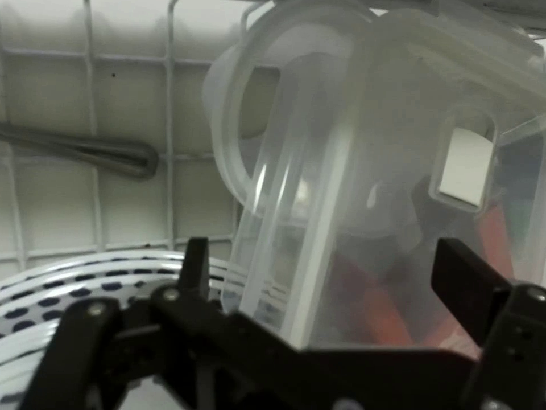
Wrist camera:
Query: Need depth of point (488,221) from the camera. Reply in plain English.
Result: 21.5 cm.
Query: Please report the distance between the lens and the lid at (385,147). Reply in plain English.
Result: Roughly 18.2 cm.
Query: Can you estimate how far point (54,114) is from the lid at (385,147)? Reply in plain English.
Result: Around 14.3 cm, point to point.
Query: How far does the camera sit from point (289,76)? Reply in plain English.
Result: The camera is 20.4 cm from point (289,76).
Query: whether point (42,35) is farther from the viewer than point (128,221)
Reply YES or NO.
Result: NO
